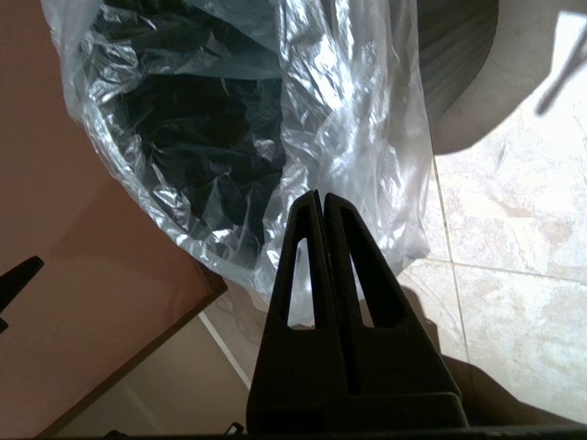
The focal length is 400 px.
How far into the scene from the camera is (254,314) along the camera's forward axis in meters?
1.02

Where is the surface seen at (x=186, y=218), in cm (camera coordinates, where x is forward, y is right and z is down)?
(33.2, -9.1, -0.1)

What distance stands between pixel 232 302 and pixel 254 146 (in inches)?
30.79

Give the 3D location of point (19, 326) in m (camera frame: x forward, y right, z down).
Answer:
(0.719, -0.504, 0.196)

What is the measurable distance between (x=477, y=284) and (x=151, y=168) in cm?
42.2

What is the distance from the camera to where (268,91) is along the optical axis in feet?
1.18

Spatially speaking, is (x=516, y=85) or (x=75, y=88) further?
(x=516, y=85)

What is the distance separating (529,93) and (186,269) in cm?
80.3

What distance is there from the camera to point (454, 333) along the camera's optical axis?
1.925ft

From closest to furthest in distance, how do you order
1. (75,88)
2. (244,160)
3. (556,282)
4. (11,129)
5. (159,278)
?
1. (75,88)
2. (244,160)
3. (556,282)
4. (11,129)
5. (159,278)

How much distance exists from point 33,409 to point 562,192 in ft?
3.03

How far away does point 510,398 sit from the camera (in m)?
0.58

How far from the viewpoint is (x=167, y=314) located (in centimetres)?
93.1

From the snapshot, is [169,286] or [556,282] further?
[169,286]

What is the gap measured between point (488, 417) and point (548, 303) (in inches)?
11.30

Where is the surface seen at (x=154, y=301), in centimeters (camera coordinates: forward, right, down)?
(90.8, -32.2, 18.8)

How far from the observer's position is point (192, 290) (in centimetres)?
97.7

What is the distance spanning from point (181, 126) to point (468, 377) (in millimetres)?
569

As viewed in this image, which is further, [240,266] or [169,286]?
[169,286]

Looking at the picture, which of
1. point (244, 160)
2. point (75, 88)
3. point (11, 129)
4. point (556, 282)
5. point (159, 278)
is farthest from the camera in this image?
point (159, 278)

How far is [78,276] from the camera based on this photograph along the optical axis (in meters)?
0.79

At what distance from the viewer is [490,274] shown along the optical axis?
0.49 metres

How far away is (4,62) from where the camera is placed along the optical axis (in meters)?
0.67
